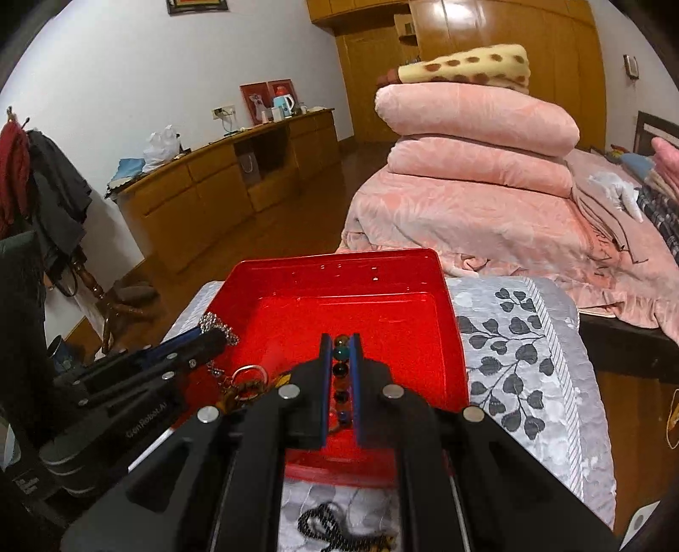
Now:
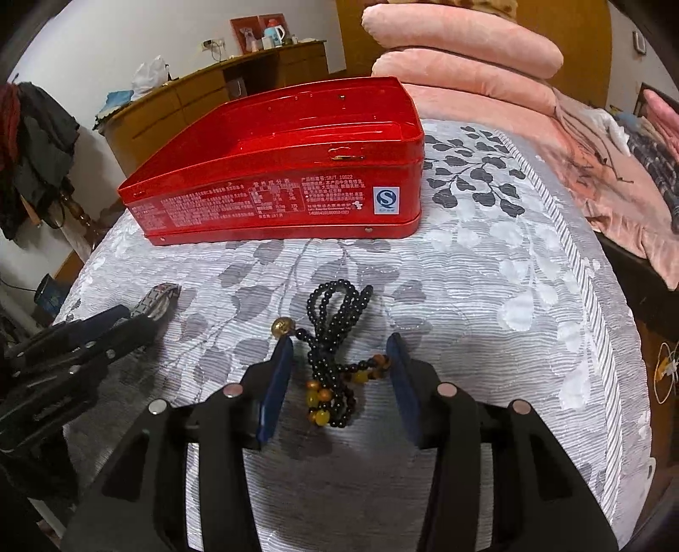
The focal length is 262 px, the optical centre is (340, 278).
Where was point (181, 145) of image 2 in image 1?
hidden
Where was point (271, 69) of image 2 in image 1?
[281, 141]
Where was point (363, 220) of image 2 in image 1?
hidden
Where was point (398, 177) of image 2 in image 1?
hidden
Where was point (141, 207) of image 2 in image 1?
hidden
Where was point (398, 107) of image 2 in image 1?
[429, 277]
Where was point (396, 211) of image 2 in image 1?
hidden
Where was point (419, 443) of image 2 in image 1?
on the gripper
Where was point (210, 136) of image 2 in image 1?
[232, 308]
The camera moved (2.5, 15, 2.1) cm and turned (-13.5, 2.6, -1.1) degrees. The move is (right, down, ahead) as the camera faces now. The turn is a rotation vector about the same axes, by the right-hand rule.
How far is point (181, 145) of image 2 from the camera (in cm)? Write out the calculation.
Same point in image 1: hidden, so can't triangulate
Depth by eye ~ 23.0 cm
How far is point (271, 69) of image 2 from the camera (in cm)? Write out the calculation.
Same point in image 1: (281, 141)
Lens distortion: too large to triangulate
Depth by eye ~ 160.0 cm
